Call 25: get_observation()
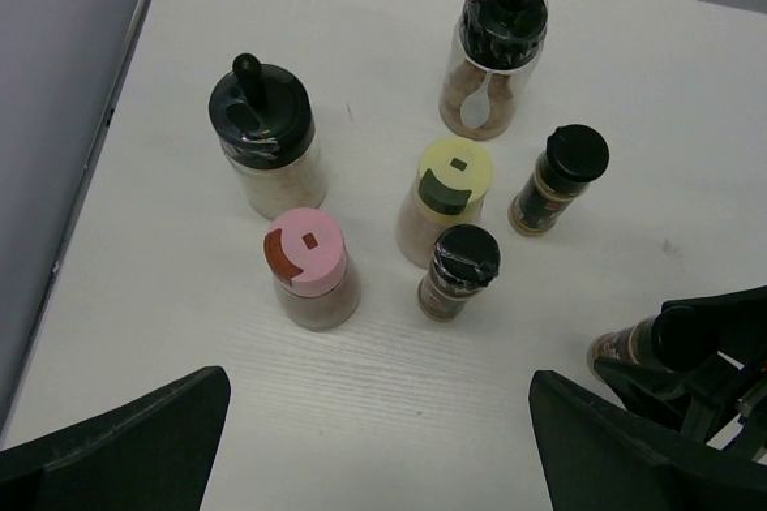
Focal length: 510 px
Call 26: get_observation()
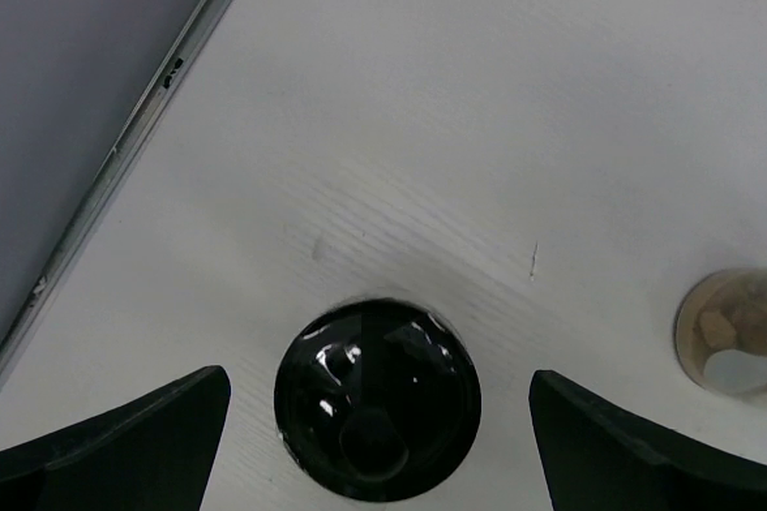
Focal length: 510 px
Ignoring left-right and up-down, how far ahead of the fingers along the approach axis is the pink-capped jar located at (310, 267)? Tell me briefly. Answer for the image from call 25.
Around 5.0 inches forward.
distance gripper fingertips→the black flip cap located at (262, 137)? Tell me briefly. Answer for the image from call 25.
approx 8.3 inches
